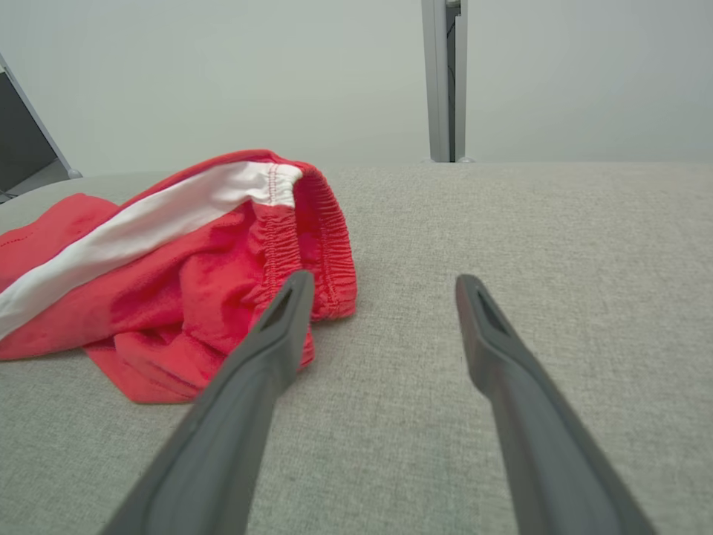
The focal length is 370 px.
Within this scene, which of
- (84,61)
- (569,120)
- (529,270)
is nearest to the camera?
(529,270)

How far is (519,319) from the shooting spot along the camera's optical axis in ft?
0.608

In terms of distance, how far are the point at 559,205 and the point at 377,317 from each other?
174 mm

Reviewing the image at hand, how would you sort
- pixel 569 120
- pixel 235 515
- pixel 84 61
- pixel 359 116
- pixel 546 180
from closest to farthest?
1. pixel 235 515
2. pixel 546 180
3. pixel 569 120
4. pixel 359 116
5. pixel 84 61

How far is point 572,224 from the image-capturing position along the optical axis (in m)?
0.242

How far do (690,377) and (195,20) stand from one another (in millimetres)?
816

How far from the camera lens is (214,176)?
19.6cm

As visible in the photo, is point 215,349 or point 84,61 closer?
point 215,349

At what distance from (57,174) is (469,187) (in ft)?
6.913

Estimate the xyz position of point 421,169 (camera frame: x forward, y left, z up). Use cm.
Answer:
(37.7, -6.8, 10.4)

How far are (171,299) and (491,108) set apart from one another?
569mm

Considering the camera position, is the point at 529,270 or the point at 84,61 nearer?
the point at 529,270

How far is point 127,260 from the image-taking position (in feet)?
0.678

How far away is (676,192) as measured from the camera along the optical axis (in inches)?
10.23

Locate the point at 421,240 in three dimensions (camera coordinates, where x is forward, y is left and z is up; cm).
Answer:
(25.4, -4.6, 1.9)

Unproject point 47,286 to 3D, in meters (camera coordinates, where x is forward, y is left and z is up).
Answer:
(0.210, 0.170, -0.010)

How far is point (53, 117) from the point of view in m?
0.895

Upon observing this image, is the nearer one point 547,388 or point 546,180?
point 547,388

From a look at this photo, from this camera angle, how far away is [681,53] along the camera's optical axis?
448mm

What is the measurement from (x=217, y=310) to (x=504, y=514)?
148 millimetres

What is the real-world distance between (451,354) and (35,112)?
117.0 centimetres

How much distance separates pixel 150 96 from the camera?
769 mm

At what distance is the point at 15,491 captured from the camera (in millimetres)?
172
